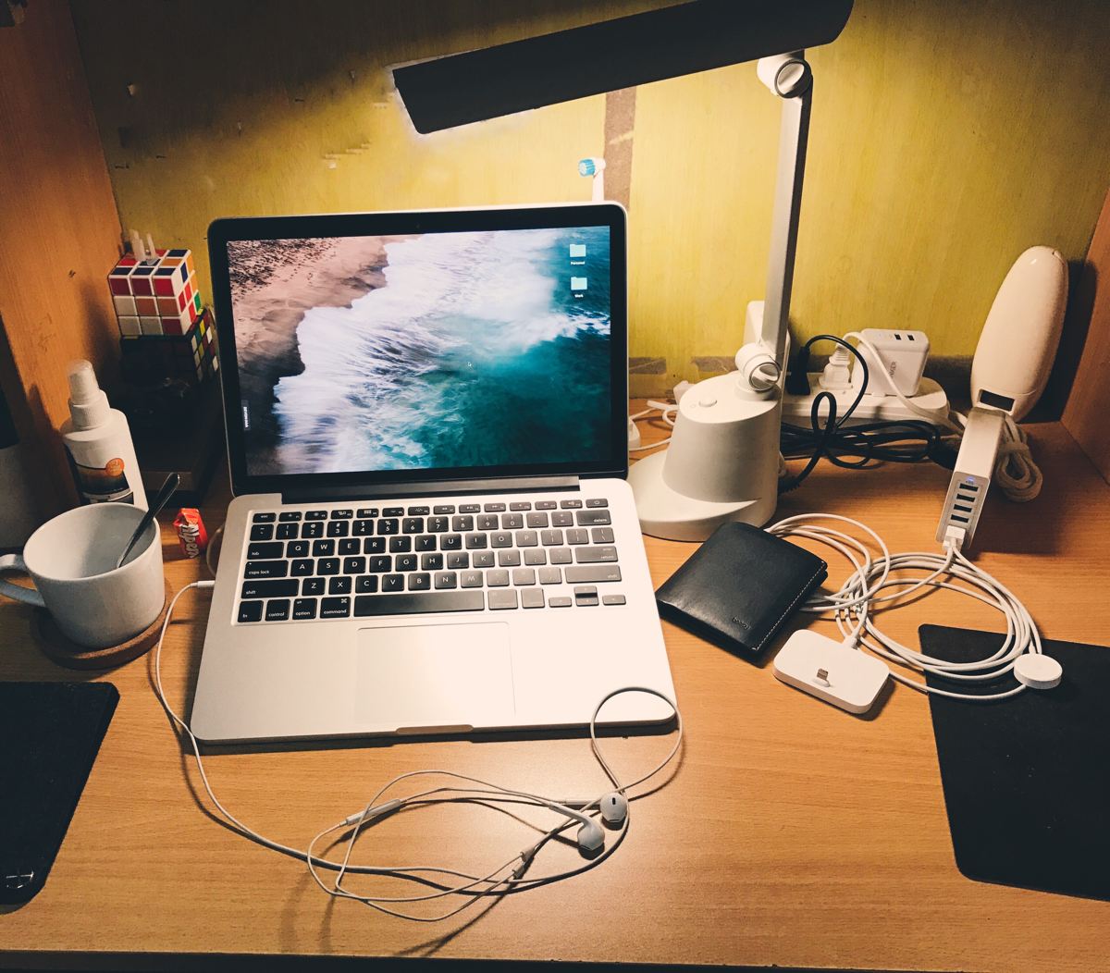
Out of the white desk lamp located at column 751, row 394 and the tangled white cable located at column 442, row 794, closest to the camera is the tangled white cable.
Out of the surface at column 714, row 830 and the laptop located at column 426, row 479, closest to the camera is the surface at column 714, row 830.
The estimated depth of the black leather wallet located at column 739, row 588 from the camera is 1042mm.
The laptop keyboard located at column 428, row 560 is at a depth of 1047mm.
Seen from the camera, the surface at column 8, row 273 lies at a depth of 1045mm.
Along the camera's viewing axis, the surface at column 765, row 553 is 1063mm out.
